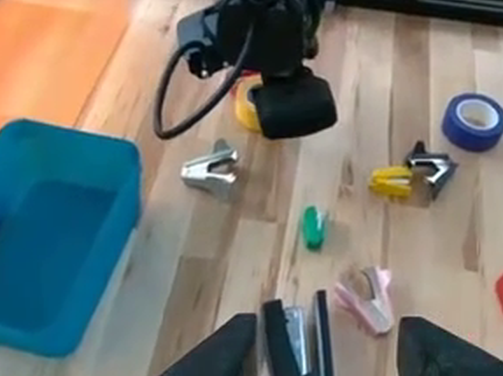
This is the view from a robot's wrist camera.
> Grasp planning: width of the roll seen at (x=475, y=118) in cm?
6.2 centimetres
> Depth estimate for the roll seen at (x=475, y=118), please. Give it in cm.
59.3 centimetres
> Could you work out the distance between the dark blue bin seen at (x=7, y=271) and the roll seen at (x=475, y=118) in cm?
47.9 centimetres
